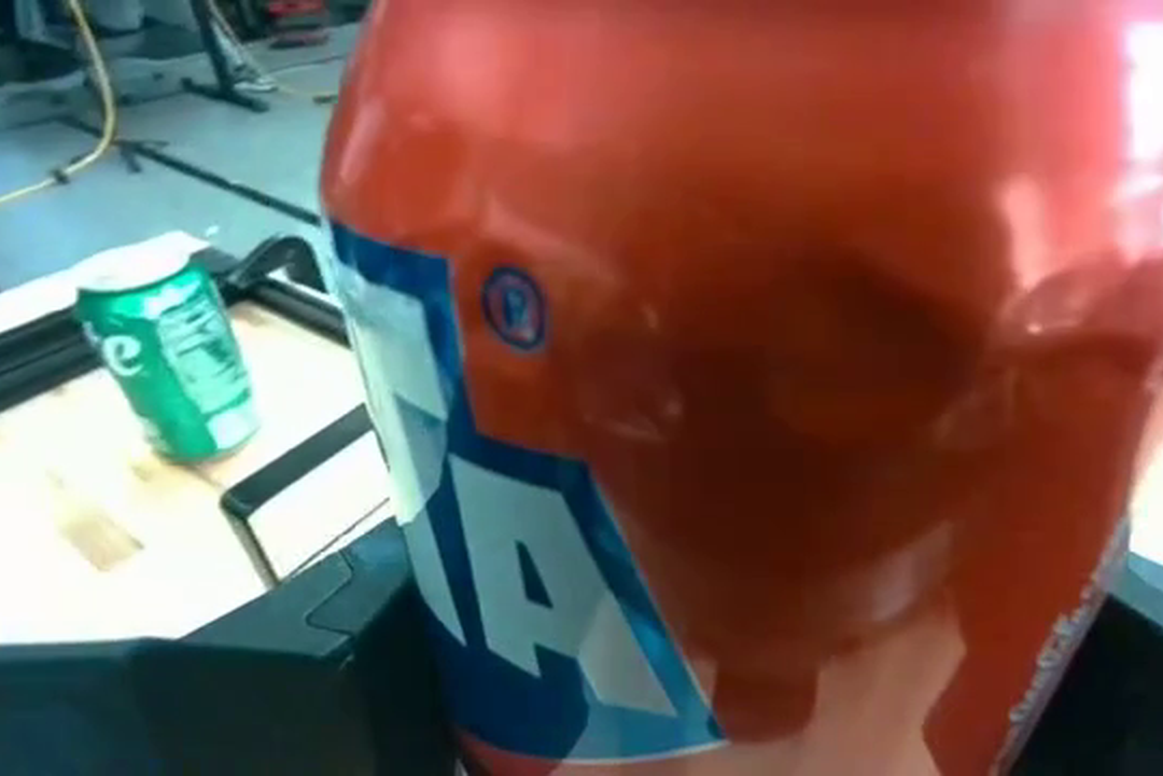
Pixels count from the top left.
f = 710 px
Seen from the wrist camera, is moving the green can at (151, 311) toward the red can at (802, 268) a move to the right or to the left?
Right.
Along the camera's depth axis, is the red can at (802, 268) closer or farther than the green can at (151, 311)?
Closer.
